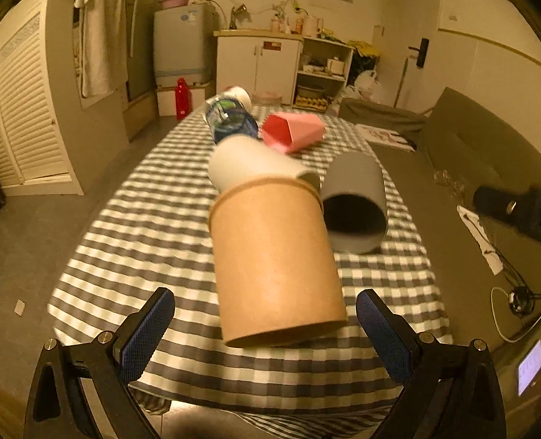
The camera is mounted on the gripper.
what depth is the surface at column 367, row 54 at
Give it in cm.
~156.3 cm.

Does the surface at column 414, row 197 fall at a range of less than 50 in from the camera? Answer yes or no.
Yes.

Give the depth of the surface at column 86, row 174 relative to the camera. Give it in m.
~0.950 m.

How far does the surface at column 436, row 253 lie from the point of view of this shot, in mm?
~505 mm.

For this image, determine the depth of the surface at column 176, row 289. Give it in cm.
~16.5 cm.

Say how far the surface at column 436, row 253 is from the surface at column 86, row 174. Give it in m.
~1.639 m.

